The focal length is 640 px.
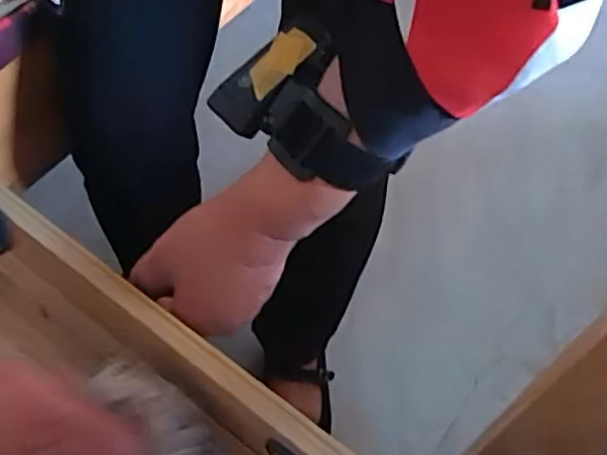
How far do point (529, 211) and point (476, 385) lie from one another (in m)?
0.343

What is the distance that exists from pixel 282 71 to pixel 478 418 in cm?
68.7

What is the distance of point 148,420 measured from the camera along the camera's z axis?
31.6 cm

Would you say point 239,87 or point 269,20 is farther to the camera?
point 269,20

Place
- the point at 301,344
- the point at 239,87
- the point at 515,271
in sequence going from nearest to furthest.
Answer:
the point at 239,87 → the point at 301,344 → the point at 515,271

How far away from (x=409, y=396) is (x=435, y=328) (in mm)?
120

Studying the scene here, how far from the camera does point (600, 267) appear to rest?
41.79 inches

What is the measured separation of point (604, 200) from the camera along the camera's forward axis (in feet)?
3.725

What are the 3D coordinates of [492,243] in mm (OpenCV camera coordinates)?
(292, 26, 1081)

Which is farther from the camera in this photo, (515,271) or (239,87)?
(515,271)

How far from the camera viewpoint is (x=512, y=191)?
1134 mm

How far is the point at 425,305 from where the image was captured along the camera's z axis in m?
0.993

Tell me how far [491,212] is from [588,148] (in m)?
0.224

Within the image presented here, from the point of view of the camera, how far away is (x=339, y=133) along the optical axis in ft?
0.985

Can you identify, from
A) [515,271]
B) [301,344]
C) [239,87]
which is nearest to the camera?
[239,87]

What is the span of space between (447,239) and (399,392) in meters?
0.280

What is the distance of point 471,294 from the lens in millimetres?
1014

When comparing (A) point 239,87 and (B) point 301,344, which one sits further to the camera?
(B) point 301,344

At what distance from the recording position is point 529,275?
41.42 inches

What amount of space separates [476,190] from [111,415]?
2.991 feet

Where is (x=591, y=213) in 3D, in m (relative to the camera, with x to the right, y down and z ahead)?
(0.456, -0.024, 1.124)

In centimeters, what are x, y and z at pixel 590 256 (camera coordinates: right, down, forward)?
(43.5, 4.4, 107.7)

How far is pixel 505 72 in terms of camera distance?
0.266 m
